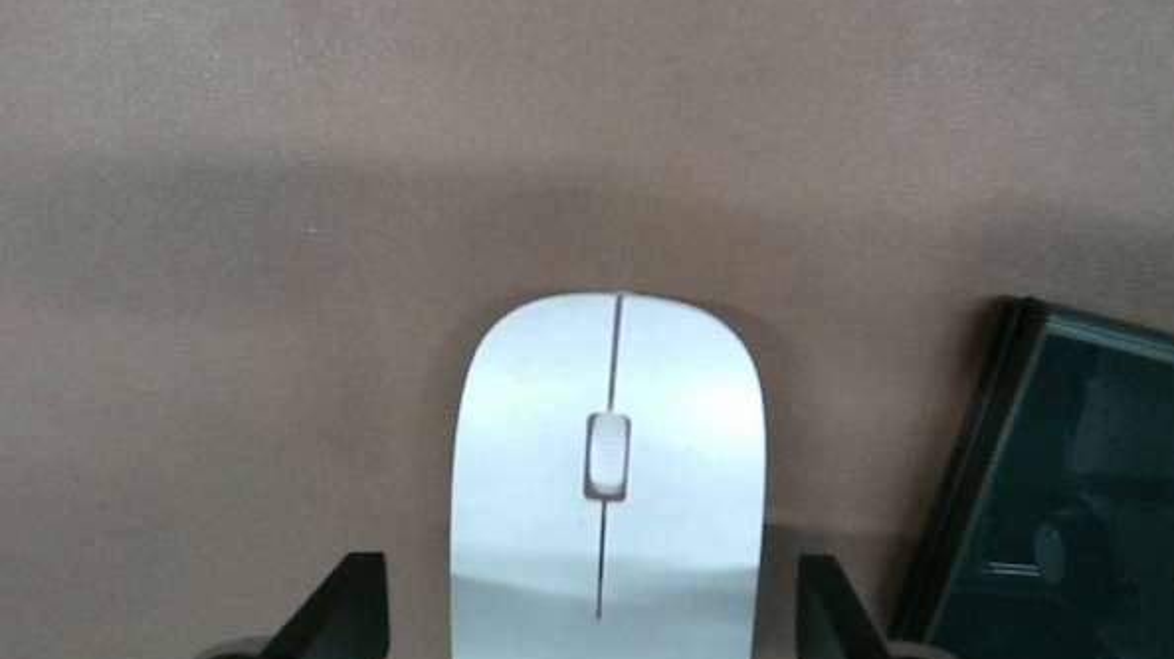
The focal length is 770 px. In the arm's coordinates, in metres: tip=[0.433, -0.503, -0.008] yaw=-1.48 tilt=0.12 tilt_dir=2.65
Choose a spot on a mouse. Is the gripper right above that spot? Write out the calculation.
Mouse: pixel (608, 511)
Going straight down, the gripper lands at: (591, 607)
Offset right in the image ≈ 0.007 m
Offset up in the image ≈ 0.034 m
Image right, in the arm's axes = (cos(yaw), sin(yaw)) = (cos(-1.48), sin(-1.48)) = (0.091, -0.996)
Image up, in the arm's axes = (-sin(yaw), cos(yaw)) = (0.996, 0.091)
Move = offset right × image right + offset up × image up = 0.007 × (0.091, -0.996) + 0.034 × (0.996, 0.091) = (0.035, -0.004) m
New position = tip + move = (0.433, -0.503) + (0.035, -0.004) = (0.468, -0.507) m
Length of the move = √(0.035² + (-0.004)²) = 0.035 m
Lined up (within 0.02 m)? 0.035 ≥ 0.02, so no
